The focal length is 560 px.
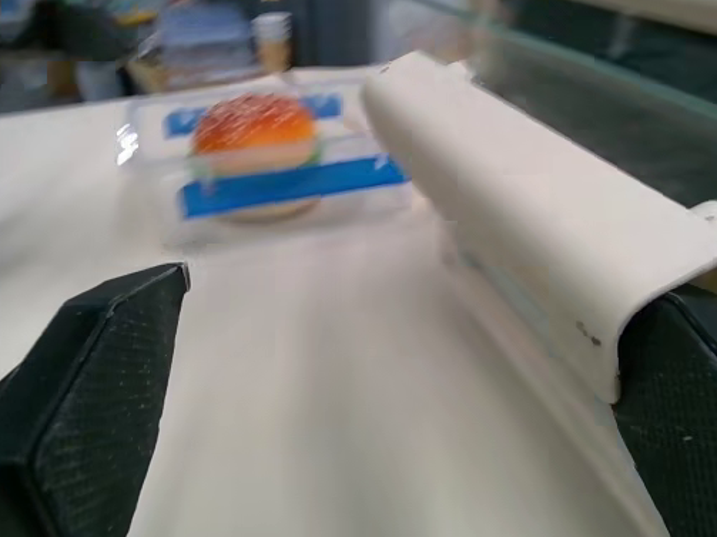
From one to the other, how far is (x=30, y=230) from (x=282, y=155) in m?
0.201

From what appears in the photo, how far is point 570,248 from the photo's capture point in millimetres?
90

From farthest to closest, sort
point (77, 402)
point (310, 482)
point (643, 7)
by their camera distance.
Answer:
point (310, 482)
point (643, 7)
point (77, 402)

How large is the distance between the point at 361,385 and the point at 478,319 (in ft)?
0.249

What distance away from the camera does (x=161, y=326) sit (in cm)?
8.9

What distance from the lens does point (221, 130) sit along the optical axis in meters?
0.372

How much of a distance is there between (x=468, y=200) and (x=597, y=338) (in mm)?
54

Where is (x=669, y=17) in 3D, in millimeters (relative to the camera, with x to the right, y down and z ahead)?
(92, -74, 161)

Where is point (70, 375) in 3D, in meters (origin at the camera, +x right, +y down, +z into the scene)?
(-0.032, 0.012, 0.063)

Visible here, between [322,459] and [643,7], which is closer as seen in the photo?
[643,7]

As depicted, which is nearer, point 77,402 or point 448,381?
point 77,402

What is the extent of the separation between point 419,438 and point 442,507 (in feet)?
0.111

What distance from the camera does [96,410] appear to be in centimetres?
6.7

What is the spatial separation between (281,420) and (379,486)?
5.7cm

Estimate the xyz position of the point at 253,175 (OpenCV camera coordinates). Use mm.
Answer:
(-65, -58, 346)

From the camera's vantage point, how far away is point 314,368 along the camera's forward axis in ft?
0.949

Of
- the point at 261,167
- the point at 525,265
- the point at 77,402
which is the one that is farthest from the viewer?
the point at 261,167

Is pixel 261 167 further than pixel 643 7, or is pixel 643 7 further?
pixel 261 167

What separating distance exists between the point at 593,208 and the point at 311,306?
25.4 cm

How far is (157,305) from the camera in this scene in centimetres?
8.7

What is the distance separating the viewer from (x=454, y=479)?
0.757 ft

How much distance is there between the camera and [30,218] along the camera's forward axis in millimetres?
417

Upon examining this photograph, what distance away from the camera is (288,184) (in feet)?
1.165
